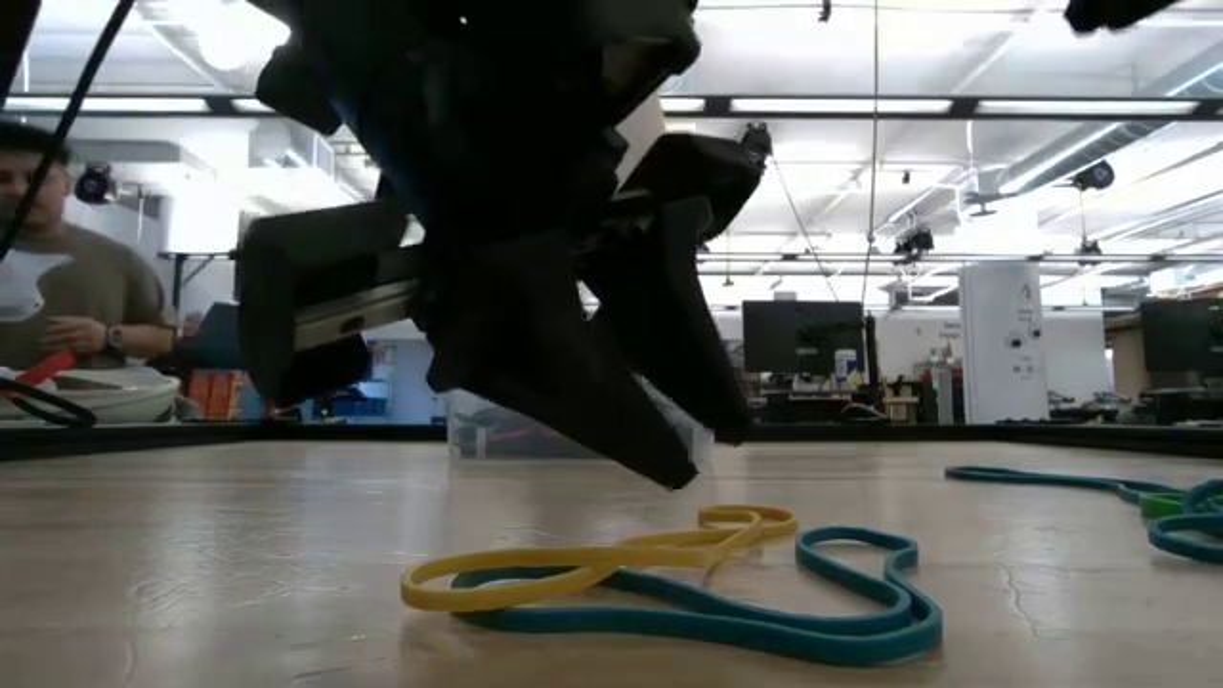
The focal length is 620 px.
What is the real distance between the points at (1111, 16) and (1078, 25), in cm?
1.4
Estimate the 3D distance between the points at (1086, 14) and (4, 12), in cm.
53.2
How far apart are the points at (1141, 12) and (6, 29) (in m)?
0.546
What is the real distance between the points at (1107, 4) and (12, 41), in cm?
53.7
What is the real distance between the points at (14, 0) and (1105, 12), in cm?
53.1
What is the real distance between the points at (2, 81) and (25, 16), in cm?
4.0
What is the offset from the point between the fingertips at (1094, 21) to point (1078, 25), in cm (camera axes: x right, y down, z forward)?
-0.1, -0.1, 0.5
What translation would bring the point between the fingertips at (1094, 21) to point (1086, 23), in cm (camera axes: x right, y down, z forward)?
0.1, -0.2, 0.5
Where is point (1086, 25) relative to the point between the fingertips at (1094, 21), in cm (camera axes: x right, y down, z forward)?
0.1, -0.1, 0.5
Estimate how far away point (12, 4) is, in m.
0.357
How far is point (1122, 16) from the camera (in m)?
0.195
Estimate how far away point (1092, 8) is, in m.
0.207
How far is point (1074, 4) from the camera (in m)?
0.207
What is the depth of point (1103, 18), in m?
0.197
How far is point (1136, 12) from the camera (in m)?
0.194
